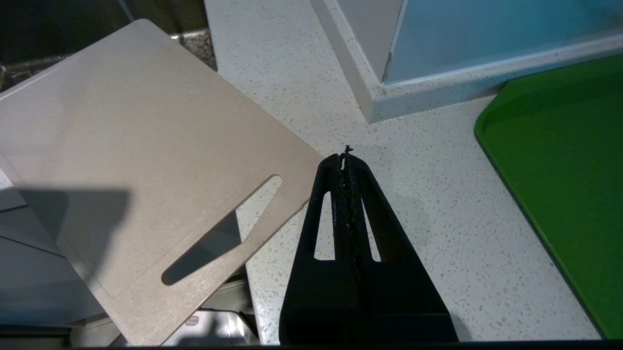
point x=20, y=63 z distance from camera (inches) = 27.4
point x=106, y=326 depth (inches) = 40.9
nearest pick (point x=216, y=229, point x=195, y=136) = point x=216, y=229
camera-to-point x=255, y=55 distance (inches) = 16.5
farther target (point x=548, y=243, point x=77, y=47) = point x=77, y=47
